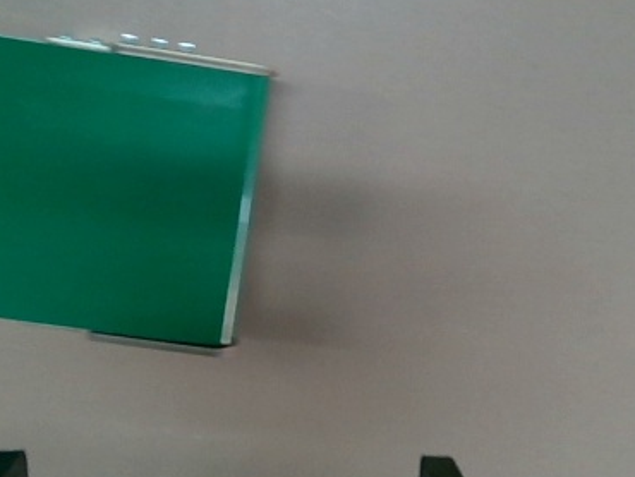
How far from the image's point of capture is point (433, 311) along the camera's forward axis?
1.475 ft

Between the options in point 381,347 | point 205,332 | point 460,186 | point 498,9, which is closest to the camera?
point 205,332

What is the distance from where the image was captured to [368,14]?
15.40 inches

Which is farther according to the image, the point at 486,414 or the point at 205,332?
the point at 486,414

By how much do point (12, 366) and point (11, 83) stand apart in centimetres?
20.8

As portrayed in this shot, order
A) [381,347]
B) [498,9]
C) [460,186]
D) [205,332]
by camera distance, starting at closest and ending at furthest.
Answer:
[205,332]
[498,9]
[460,186]
[381,347]

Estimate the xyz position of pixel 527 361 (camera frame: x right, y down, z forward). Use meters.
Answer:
(0.144, 0.084, 0.466)

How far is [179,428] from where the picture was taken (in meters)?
0.459

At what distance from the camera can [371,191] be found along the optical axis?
1.386ft

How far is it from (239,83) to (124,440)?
0.272 metres

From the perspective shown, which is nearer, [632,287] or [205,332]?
[205,332]

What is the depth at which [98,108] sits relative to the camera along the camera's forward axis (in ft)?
1.068

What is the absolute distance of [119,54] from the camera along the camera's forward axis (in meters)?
0.319

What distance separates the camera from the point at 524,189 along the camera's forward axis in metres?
0.431

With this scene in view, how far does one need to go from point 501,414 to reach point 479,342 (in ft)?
0.196

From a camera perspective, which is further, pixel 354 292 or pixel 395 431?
pixel 395 431

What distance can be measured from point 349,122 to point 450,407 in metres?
0.212

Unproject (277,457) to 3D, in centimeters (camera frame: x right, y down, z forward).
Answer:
(-2.9, 15.5, 47.2)

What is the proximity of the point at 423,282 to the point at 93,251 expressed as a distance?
0.697 ft

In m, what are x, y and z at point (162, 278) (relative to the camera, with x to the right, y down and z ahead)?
(-0.084, 0.022, 0.355)

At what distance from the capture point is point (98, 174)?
0.335 m

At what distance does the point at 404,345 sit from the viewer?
1.493 feet

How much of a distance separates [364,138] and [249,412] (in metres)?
0.204
